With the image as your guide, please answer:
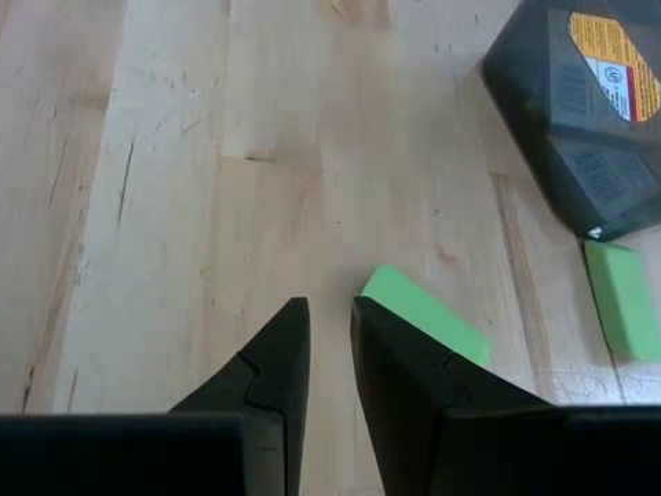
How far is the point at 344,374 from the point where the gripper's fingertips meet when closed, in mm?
58

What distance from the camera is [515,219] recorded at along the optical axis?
0.721ft

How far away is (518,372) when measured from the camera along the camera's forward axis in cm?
18.7

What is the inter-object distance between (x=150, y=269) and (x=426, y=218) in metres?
0.117

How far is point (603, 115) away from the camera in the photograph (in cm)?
22.5

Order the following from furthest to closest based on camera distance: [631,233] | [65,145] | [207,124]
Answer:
[631,233] > [207,124] > [65,145]

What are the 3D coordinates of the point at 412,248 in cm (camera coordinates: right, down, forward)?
(3.4, 0.0, 19.3)

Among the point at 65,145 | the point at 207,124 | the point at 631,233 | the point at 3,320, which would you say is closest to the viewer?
the point at 3,320

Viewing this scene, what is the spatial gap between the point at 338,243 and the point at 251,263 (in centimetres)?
3.7

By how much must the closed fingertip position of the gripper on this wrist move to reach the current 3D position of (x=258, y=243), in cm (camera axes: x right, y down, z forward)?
(-3.0, -2.0, 5.9)

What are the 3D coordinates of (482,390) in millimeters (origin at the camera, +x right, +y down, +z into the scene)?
(22, 20, 66)

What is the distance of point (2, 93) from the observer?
0.516ft

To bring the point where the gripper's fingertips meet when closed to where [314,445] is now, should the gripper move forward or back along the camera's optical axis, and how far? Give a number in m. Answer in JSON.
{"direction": "forward", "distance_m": 0.038}

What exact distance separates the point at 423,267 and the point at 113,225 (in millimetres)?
122

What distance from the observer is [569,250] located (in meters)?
0.224

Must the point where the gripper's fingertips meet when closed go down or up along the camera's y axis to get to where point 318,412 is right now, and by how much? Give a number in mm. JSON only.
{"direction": "down", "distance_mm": 38}

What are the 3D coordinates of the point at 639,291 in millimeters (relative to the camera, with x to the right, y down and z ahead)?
(140, 20, 213)

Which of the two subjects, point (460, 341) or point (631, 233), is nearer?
point (460, 341)

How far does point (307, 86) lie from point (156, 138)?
76 mm

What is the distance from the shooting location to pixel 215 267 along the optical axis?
160 millimetres

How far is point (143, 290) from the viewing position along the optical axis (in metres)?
0.148

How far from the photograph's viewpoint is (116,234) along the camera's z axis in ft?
0.498

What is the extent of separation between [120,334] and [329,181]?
102 mm

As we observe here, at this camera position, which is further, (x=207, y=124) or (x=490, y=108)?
(x=490, y=108)

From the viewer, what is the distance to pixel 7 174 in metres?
0.146

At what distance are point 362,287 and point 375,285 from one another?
0.035 ft
